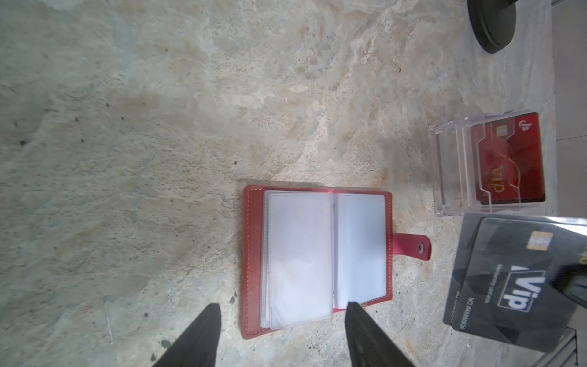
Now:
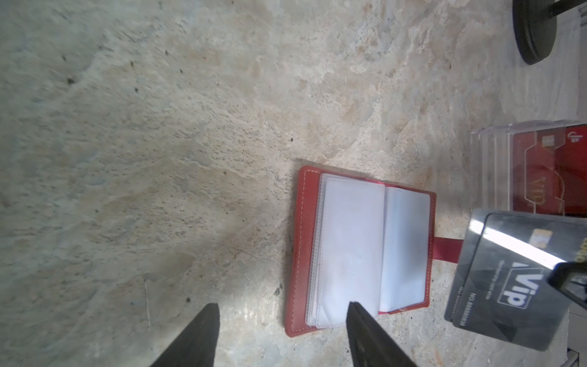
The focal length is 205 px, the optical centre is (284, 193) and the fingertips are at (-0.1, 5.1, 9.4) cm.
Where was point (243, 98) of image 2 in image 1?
[184, 133]
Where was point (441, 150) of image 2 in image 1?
[396, 151]
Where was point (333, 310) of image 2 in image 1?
[285, 312]
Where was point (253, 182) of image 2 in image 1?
[200, 205]
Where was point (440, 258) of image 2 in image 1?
[401, 253]
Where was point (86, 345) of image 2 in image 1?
[56, 361]
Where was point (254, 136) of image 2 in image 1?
[197, 164]
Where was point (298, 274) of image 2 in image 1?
[249, 283]
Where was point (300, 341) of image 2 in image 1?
[260, 342]
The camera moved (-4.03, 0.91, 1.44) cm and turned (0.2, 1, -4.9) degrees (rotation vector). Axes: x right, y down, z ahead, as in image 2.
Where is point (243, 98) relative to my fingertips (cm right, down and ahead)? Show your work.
In image 1: (184, 133)
Lens distortion: small
Without the rotation = (184, 133) rotated by (-0.2, -1, 4.9) degrees = (185, 125)
Parallax in x = 185 - 243 = -58 px
Pixels from centre = 185 - 284 = -99 px
Depth = (focal length × move right - pixels from centre × move ahead) / parallax = (205 × (-4.03) - (-99) × 1.44) / (-58) = (-826.15 - (-142.56)) / (-58) = -683.59 / (-58) = 11.8 cm
Right of the camera ≈ -2.3 cm
Down from the camera ≈ -5.1 cm
Offset = (right, down, depth) - fingertips = (-2.3, -5.1, 11.8) - (-0.1, 5.1, 9.4) = (-2.2, -10.2, 2.4) cm
Is that point where the fingertips would close? no
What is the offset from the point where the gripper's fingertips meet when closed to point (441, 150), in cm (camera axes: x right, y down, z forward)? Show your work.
In image 1: (396, 151)
Lens distortion: small
Without the rotation = (396, 151) rotated by (-0.2, -1, 4.9) degrees = (394, 162)
Parallax in x = 394 - 441 = -47 px
Pixels from centre = 394 - 284 = 110 px
Depth = (focal length × move right - pixels from centre × move ahead) / parallax = (205 × (-4.03) - 110 × 1.44) / (-47) = (-826.15 - 158.4) / (-47) = -984.55 / (-47) = 20.9 cm
Right of the camera ≈ 16.0 cm
Down from the camera ≈ -4.1 cm
Offset = (right, down, depth) - fingertips = (16.0, -4.1, 20.9) - (-0.1, 5.1, 9.4) = (16.1, -9.2, 11.5) cm
Is that point where the fingertips would close? no
